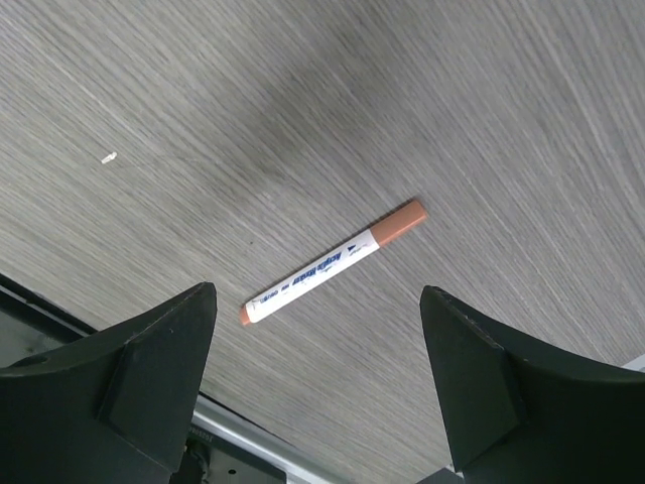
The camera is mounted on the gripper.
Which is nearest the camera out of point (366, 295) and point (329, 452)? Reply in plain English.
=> point (366, 295)
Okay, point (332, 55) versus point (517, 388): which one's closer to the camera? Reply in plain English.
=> That would be point (517, 388).
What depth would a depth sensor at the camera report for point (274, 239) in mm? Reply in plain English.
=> I'd say 219 mm.
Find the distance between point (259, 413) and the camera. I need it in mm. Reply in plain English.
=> Estimated at 288 mm.
